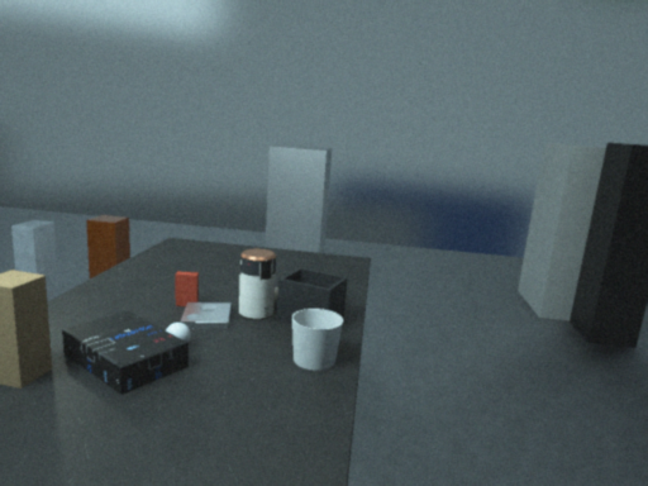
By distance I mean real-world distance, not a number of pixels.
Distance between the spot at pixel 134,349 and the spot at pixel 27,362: 134 mm
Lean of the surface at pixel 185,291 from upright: 0°
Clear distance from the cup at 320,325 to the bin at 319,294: 63 mm
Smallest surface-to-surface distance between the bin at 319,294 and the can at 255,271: 15 mm
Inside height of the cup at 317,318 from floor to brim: 66 mm
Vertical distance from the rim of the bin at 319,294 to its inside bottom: 76 mm
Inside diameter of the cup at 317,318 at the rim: 77 mm
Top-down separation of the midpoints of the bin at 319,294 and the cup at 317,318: 162 mm
